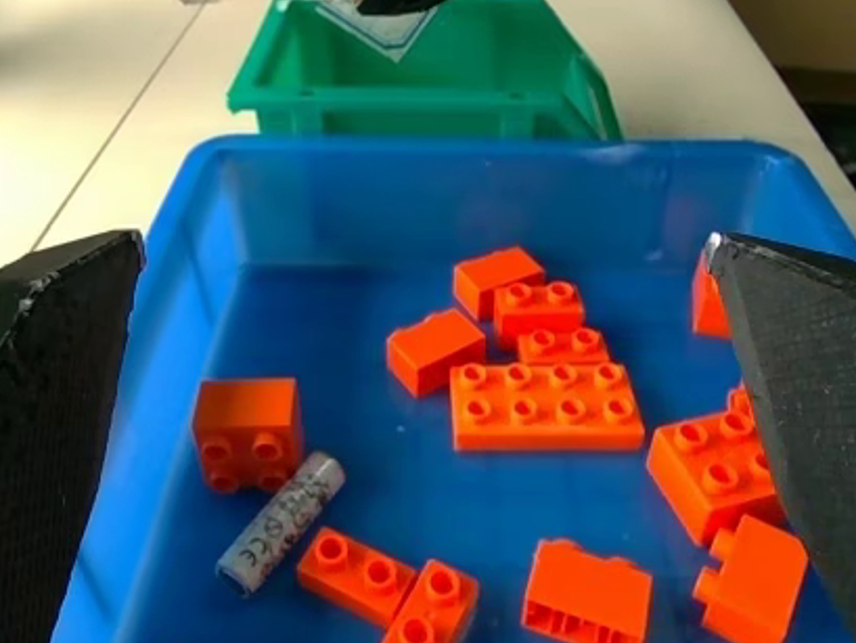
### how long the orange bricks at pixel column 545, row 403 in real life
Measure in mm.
roughly 58 mm

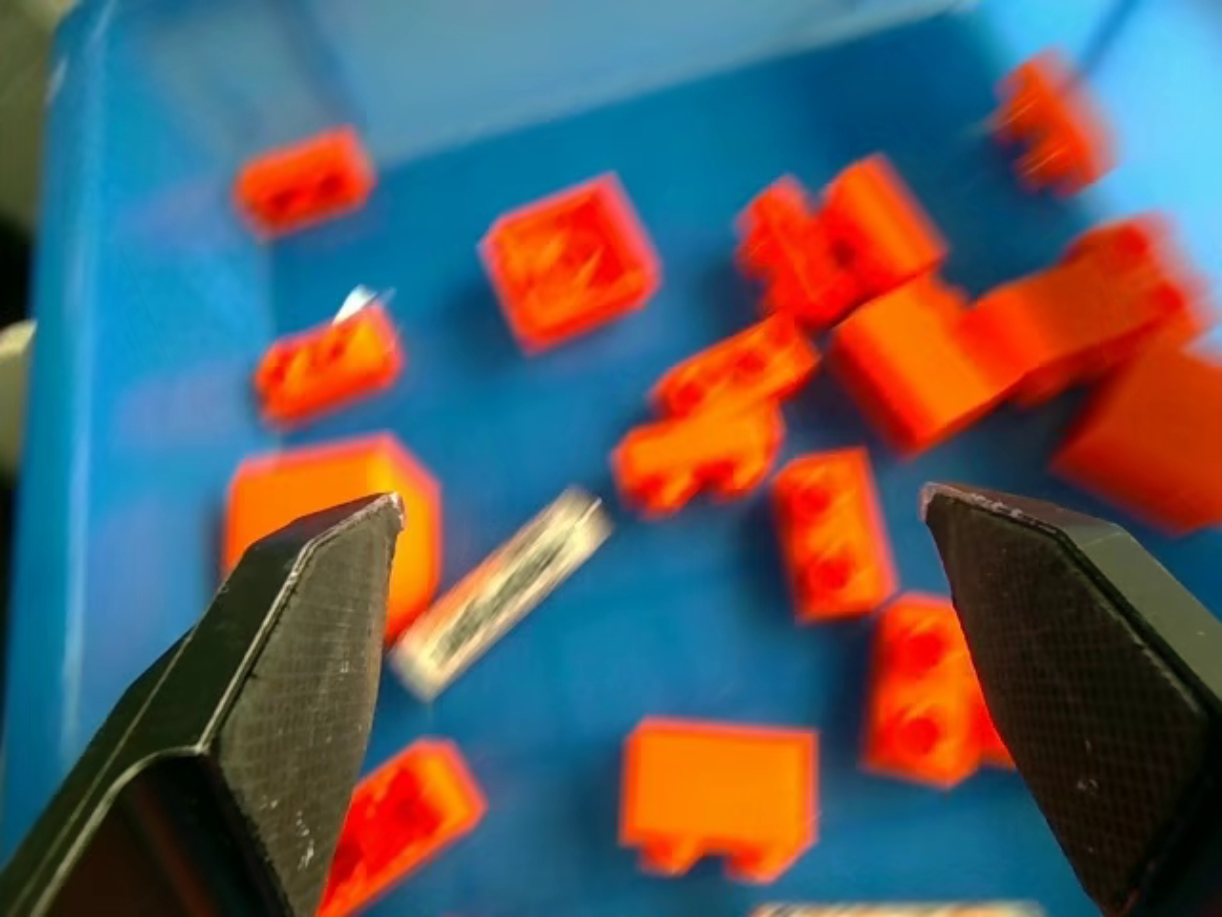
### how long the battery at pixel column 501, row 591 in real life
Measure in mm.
roughly 57 mm

